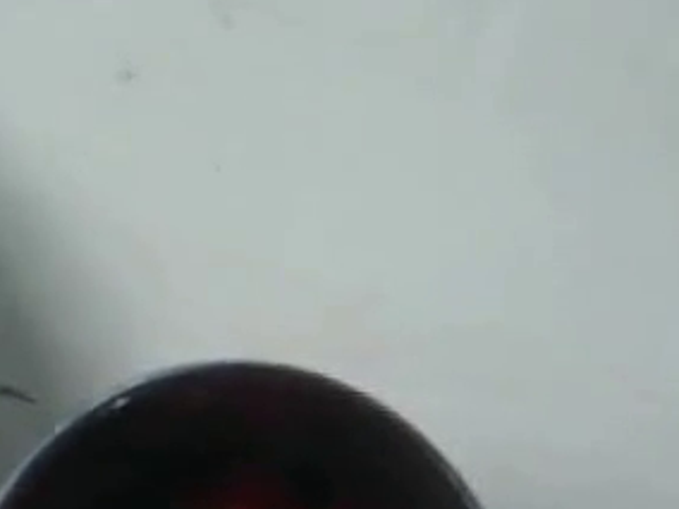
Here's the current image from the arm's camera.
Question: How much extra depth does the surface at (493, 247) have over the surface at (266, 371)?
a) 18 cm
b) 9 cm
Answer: b) 9 cm

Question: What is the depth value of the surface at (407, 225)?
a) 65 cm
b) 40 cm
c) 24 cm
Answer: c) 24 cm

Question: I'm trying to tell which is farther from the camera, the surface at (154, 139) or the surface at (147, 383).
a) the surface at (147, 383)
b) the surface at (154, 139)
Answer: b) the surface at (154, 139)

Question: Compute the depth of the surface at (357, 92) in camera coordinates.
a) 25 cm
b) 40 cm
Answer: a) 25 cm

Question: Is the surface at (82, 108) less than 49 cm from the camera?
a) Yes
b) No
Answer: a) Yes

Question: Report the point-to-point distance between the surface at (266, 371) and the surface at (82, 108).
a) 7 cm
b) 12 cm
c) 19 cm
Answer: b) 12 cm

